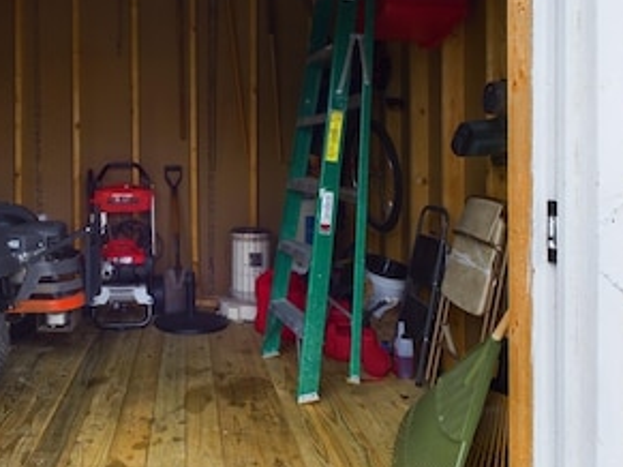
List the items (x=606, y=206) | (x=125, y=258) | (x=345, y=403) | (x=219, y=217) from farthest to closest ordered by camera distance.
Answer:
(x=219, y=217) → (x=125, y=258) → (x=345, y=403) → (x=606, y=206)

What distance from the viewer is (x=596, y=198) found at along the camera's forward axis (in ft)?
4.20

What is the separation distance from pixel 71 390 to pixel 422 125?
2.21 meters

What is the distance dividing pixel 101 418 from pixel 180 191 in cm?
241

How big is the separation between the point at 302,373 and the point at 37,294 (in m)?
1.32

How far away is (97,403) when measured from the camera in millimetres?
2717

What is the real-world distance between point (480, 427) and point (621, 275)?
38.3 inches

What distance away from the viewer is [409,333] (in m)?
3.36

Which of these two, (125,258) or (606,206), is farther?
(125,258)

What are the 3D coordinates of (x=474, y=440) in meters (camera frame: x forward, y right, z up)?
(2.09, 0.46, -0.61)

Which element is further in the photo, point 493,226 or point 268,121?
point 268,121

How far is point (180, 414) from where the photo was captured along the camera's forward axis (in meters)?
2.67

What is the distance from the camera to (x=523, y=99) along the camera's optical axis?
1387 millimetres

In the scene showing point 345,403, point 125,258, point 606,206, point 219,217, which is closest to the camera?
point 606,206

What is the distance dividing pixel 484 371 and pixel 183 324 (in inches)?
95.2

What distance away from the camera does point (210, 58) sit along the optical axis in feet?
15.3

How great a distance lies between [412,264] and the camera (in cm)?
339

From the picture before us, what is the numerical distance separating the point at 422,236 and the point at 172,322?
169 cm

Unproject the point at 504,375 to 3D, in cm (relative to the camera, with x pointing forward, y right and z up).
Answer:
(248, 65, -50)

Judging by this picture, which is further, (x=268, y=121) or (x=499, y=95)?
(x=268, y=121)

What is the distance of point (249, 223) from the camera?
4801 mm

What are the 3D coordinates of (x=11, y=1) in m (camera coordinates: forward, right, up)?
(4.35, -2.21, 1.72)

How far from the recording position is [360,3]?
3.17 m
